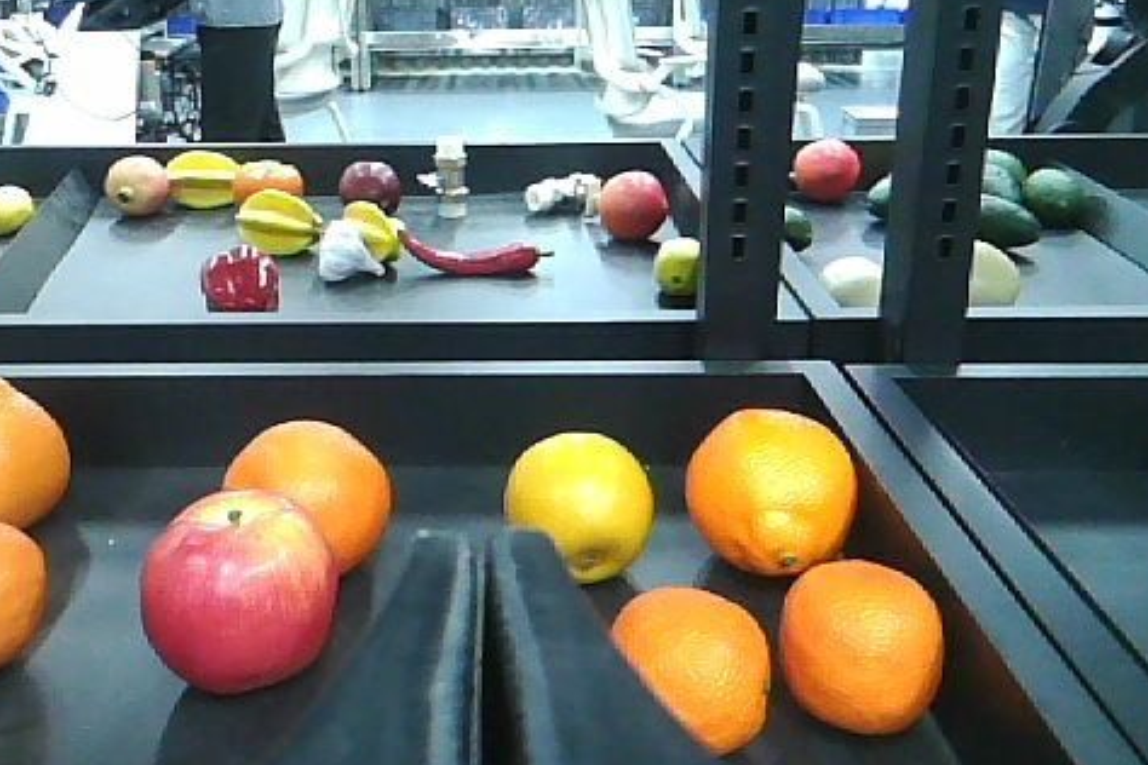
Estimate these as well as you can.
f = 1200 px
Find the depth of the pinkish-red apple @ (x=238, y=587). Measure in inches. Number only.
22.0
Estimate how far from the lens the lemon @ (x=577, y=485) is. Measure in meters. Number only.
0.658
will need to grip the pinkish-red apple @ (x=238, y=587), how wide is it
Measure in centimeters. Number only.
9.2
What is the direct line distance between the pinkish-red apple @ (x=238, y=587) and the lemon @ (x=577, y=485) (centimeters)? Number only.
19.7
